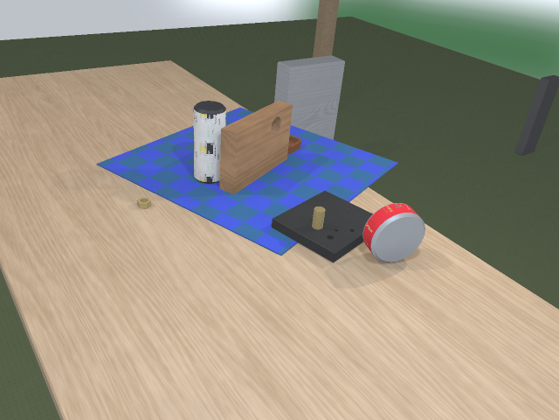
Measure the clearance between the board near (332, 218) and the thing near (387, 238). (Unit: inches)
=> about 0.6 inches
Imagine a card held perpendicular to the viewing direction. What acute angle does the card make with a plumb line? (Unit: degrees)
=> about 32 deg
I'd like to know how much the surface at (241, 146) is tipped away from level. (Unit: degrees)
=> about 90 deg
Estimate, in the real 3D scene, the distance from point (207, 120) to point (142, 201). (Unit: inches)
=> about 6.6 inches
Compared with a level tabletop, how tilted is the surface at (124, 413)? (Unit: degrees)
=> about 0 deg
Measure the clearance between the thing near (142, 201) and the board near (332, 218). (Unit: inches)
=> about 7.8 inches
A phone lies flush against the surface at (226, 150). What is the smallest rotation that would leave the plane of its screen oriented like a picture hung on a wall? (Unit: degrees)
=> about 0 deg
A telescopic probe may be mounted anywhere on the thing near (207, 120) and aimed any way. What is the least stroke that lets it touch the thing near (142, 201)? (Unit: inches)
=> about 4.0 inches
